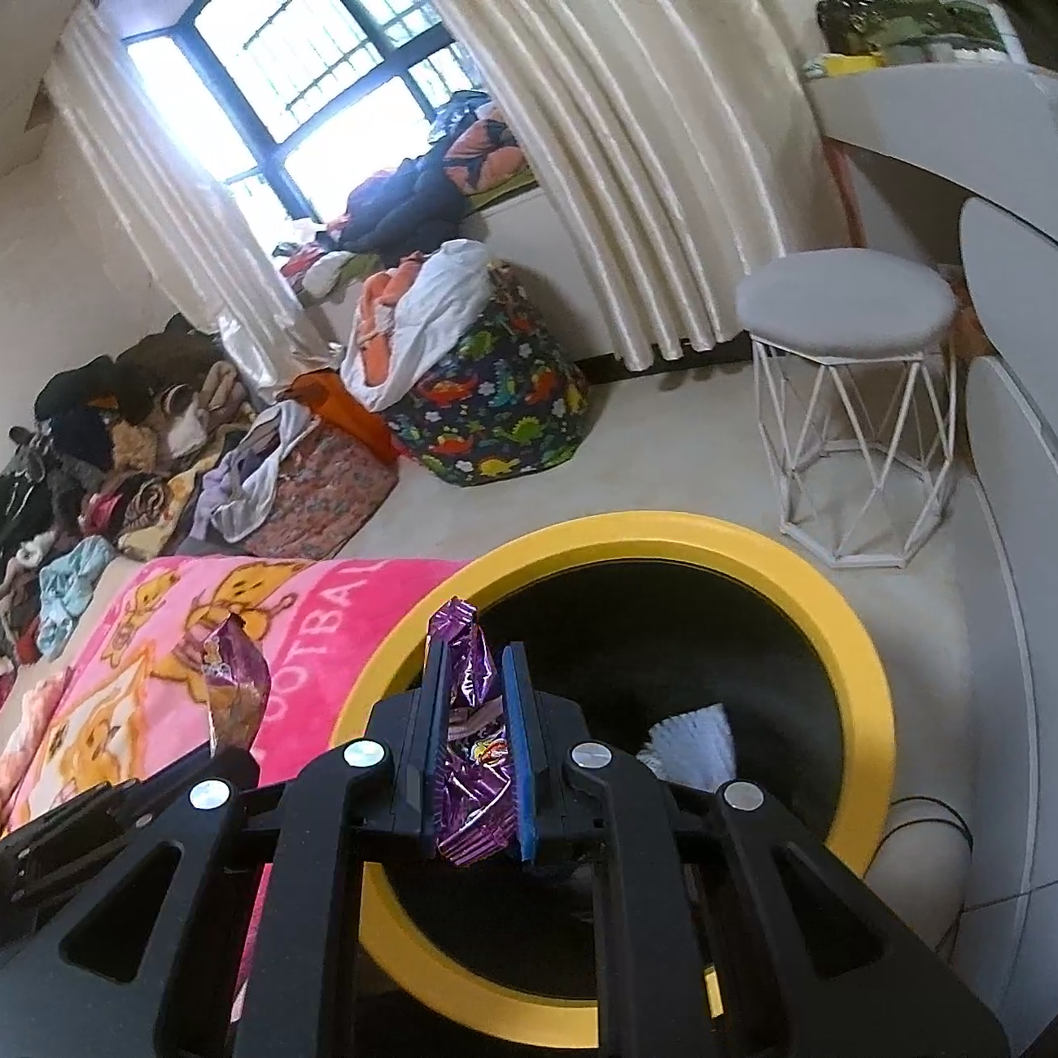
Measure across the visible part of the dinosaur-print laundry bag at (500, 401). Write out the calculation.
True size ≈ 48.9 cm
Edge pixels: (442, 479), (550, 335)
Apparent size = √((550 - 442)² + (479 - 335)²) = 180 px
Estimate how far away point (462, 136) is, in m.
1.060
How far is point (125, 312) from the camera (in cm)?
205.0
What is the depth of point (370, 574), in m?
0.428
